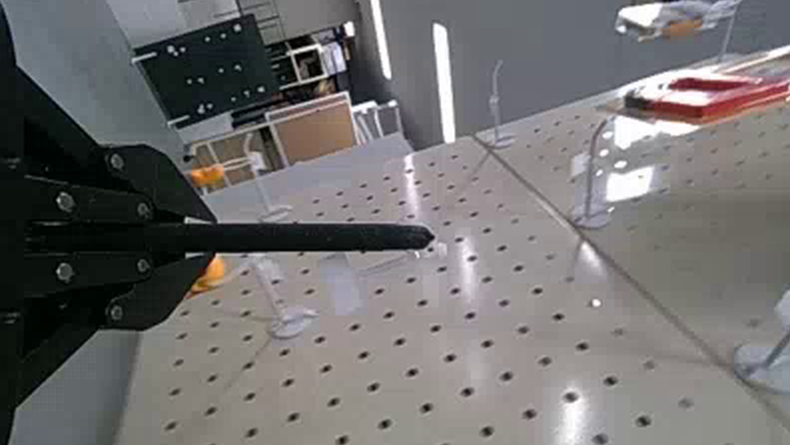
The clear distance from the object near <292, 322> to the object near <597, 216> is 25 cm.
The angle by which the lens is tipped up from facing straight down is 54 deg.
